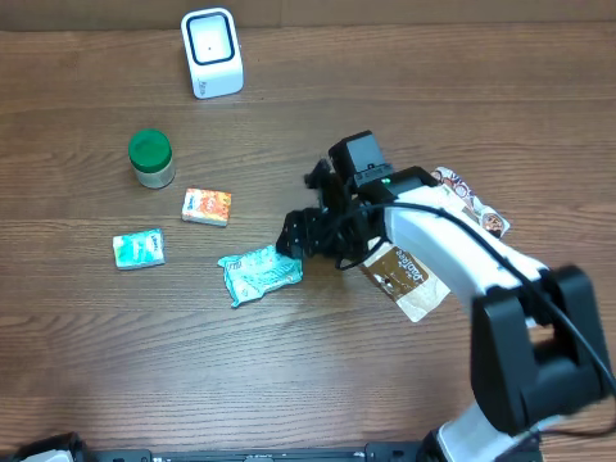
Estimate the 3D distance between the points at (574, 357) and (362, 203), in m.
0.255
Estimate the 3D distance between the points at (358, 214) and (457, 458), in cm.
29.3
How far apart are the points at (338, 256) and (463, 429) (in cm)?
27.1
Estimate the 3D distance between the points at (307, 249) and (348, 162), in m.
0.132
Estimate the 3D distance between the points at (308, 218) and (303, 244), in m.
0.036
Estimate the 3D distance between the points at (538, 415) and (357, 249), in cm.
37.9
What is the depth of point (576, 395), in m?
0.459
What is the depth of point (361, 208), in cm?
64.3
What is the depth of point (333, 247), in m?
0.787
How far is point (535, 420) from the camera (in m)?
0.456
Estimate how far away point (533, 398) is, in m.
0.457
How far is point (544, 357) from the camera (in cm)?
47.8
